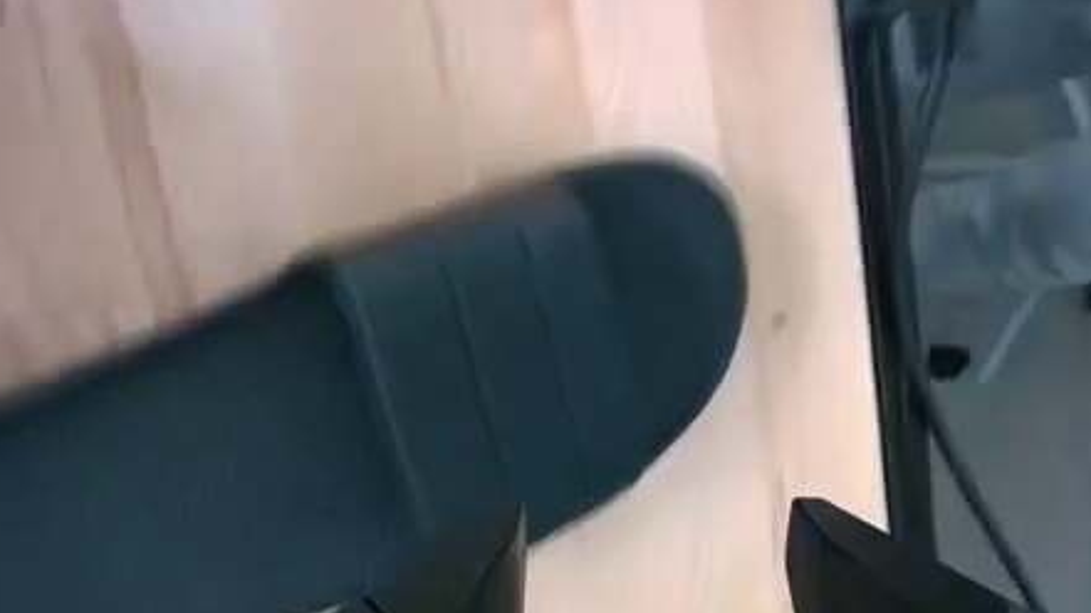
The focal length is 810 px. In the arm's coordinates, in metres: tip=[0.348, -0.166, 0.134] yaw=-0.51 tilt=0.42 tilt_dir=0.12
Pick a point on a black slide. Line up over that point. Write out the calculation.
Black slide: pixel (463, 369)
Spot straight below the gripper: (512, 442)
Offset right in the picture ≈ -0.012 m
Offset up in the picture ≈ 0.019 m
Picture right, in the arm's axes = (cos(yaw), sin(yaw)) = (cos(-0.51), sin(-0.51)) = (0.873, -0.488)
Picture up, in the arm's axes = (-sin(yaw), cos(yaw)) = (0.488, 0.873)
Move = offset right · picture right + offset up · picture up = -0.012 · (0.873, -0.488) + 0.019 · (0.488, 0.873) = (-0.001, 0.022) m
New position = tip + move = (0.348, -0.166) + (-0.001, 0.022) = (0.347, -0.144) m
Distance to move = √((-0.001)² + 0.022²) = 0.022 m
Lined up to begin with (within 0.02 m)? 0.022 ≥ 0.02, so no
